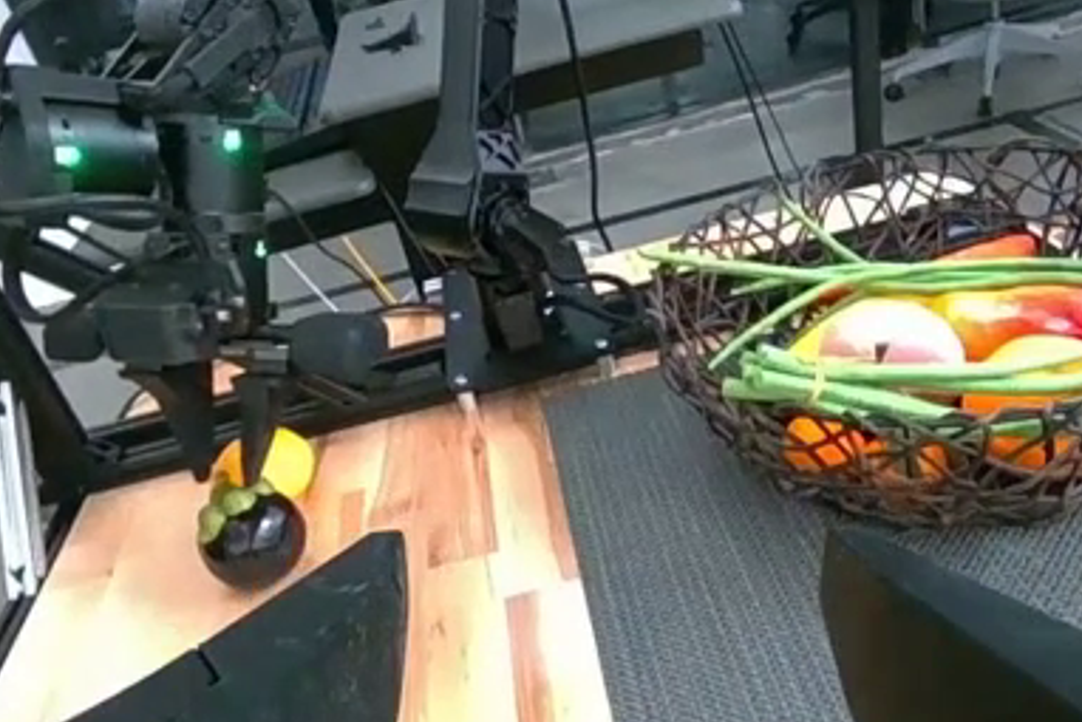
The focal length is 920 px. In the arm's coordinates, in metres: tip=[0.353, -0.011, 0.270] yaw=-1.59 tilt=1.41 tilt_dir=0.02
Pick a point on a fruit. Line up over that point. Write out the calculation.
Fruit: at (1018, 451)
Where the gripper would land: below the image
Error right in the image: about 0.163 m
Error up in the image: about 0.260 m
Image right, in the arm's axes = (cos(yaw), sin(yaw)) = (cos(-1.59), sin(-1.59)) = (-0.019, -1.000)
Image up, in the arm's axes = (-sin(yaw), cos(yaw)) = (1.000, -0.019)
Move = error right * image right + error up * image up = 0.163 * (-0.019, -1.000) + 0.260 * (1.000, -0.019) = (0.257, -0.168) m
New position = tip + move = (0.353, -0.011) + (0.257, -0.168) = (0.610, -0.179) m
Distance to move = sqrt(0.257^2 + (-0.168)^2) = 0.307 m
Lined up before moving (within 0.02 m)? 0.307 >= 0.02, so no
